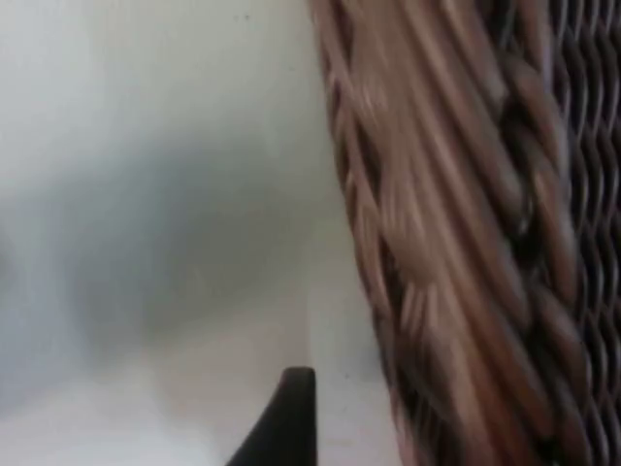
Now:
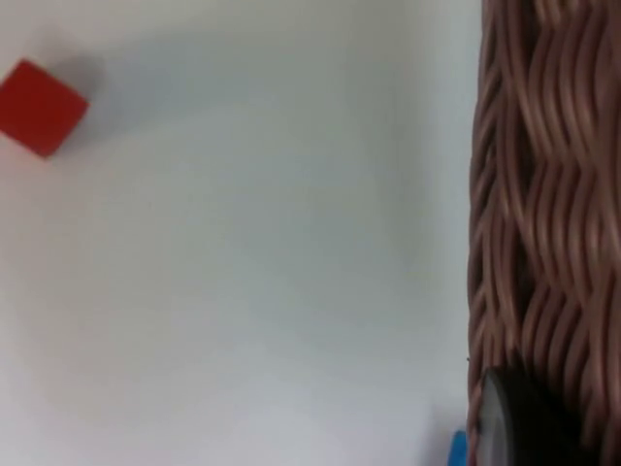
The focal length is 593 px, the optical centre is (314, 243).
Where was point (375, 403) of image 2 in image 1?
out of view
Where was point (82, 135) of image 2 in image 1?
out of view
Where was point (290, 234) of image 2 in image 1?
out of view
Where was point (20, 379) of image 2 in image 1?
out of view
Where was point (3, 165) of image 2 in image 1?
out of view
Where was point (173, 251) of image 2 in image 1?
out of view
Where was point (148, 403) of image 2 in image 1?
out of view
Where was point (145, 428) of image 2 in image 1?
out of view
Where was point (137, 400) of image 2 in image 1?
out of view
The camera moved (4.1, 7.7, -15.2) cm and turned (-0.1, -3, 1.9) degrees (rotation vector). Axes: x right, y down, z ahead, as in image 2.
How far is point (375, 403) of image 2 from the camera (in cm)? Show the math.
In image 1: out of view, so can't triangulate
Estimated depth ≈ 32.9 cm
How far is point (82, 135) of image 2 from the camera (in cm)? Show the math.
In image 1: out of view, so can't triangulate
Estimated depth ≈ 26.2 cm
